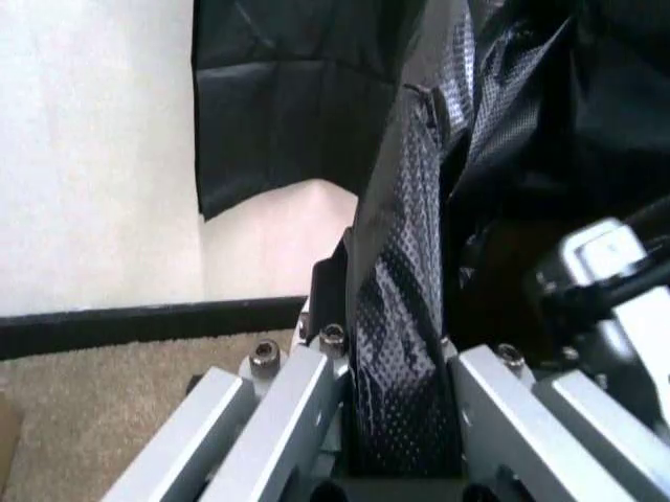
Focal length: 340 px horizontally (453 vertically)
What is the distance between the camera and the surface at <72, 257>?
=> About 0.383 meters.
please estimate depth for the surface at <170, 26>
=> About 0.307 meters.
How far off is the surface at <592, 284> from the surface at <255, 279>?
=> About 0.425 meters.
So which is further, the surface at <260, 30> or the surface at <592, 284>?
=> The surface at <260, 30>.
